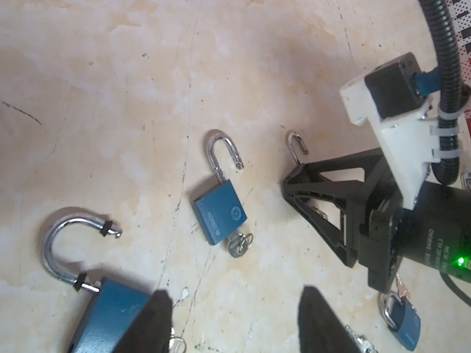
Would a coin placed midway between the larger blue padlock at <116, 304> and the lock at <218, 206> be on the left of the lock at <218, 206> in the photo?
Yes.
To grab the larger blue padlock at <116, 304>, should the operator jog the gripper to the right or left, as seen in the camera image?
Left.
